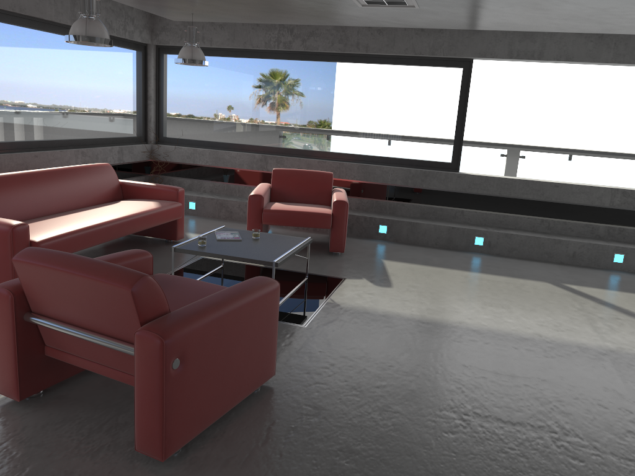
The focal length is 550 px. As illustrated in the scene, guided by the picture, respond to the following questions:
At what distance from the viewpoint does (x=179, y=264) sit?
18.8 feet

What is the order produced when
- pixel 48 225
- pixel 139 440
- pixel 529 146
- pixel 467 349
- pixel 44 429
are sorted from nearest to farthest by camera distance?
pixel 139 440, pixel 44 429, pixel 467 349, pixel 48 225, pixel 529 146

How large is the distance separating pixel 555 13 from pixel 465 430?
3815mm

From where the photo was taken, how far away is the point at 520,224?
7.34 metres

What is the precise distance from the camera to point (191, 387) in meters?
2.59

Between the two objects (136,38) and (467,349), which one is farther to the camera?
(136,38)

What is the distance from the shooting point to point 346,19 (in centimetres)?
597

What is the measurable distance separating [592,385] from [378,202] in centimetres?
451

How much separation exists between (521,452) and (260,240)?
3.06 meters

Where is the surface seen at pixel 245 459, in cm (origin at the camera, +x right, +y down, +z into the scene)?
(-35, 107, 265)

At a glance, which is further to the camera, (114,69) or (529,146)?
(529,146)

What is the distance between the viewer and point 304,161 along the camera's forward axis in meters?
7.99

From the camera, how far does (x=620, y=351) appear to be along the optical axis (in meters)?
4.28

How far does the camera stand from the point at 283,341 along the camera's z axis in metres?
4.02

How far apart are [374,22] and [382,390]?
4.24 m

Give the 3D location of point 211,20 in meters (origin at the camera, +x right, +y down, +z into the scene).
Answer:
(-1.31, -2.67, 6.75)

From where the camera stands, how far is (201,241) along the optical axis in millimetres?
4847

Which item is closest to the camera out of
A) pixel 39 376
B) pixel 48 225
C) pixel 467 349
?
pixel 39 376

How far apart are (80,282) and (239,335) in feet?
2.72

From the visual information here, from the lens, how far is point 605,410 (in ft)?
11.0

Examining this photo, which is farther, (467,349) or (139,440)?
(467,349)

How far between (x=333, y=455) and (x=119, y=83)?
6805mm

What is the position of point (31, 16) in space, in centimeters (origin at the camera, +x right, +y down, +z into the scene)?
(-319, -247, 614)
